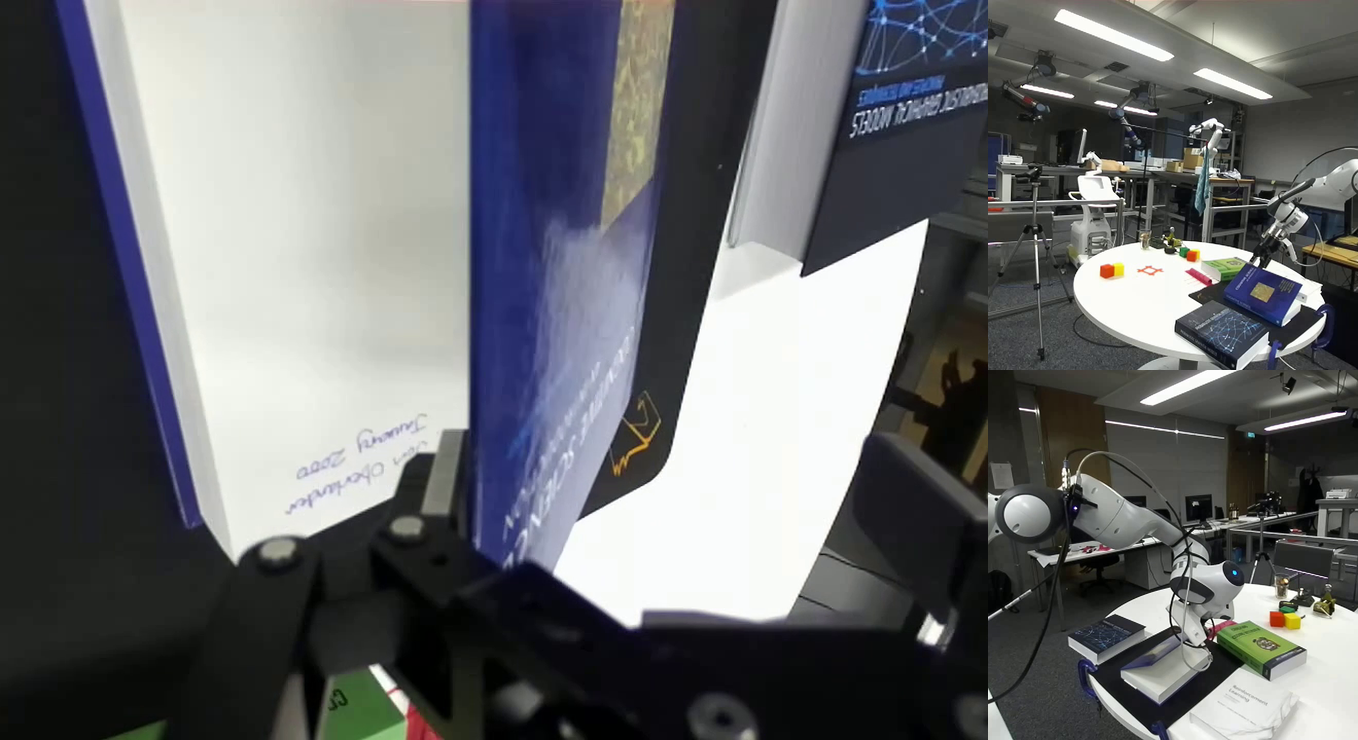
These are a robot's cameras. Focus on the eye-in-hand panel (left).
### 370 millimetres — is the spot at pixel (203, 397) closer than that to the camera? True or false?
true

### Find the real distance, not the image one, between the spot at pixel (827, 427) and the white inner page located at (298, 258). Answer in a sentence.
A straight line from the spot at pixel (827, 427) to the white inner page located at (298, 258) would be 555 millimetres long.

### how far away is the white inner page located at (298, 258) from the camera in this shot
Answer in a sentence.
In camera coordinates, the white inner page located at (298, 258) has a depth of 182 millimetres.

